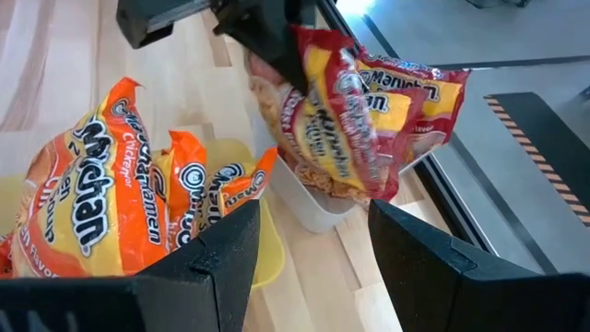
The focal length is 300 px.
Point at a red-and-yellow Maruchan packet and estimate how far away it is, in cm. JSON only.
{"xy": [181, 160], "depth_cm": 15.9}
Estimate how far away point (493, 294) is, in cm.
5.5
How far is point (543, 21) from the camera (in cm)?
282.1
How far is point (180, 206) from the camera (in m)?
0.158
